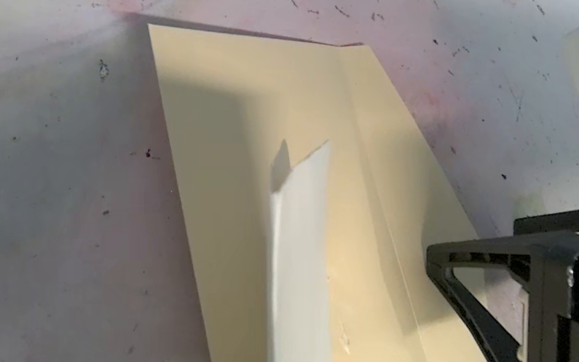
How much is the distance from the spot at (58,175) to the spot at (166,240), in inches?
~1.8 inches.
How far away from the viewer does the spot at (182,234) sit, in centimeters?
~19.2 centimeters.
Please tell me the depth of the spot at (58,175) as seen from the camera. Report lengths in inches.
~6.9 inches.
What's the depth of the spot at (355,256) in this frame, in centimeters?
~22.9 centimeters.
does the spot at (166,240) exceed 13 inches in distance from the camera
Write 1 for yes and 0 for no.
0
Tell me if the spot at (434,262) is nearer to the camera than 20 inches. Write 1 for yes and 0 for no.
1
